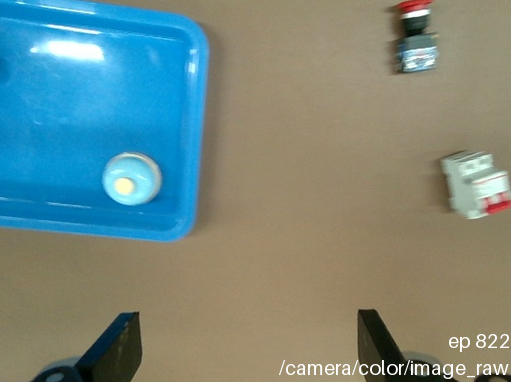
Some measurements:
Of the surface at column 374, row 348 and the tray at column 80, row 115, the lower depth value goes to the surface at column 374, row 348.
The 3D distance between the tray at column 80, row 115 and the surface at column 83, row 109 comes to 1 centimetre.
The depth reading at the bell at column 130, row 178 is 43 centimetres.
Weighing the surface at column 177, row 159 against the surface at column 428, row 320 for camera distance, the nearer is the surface at column 177, row 159.
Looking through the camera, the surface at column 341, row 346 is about 54 centimetres away.
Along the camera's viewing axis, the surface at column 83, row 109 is 45 centimetres out.
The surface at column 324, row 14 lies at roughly 42 centimetres from the camera.
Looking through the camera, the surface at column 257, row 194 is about 48 centimetres away.
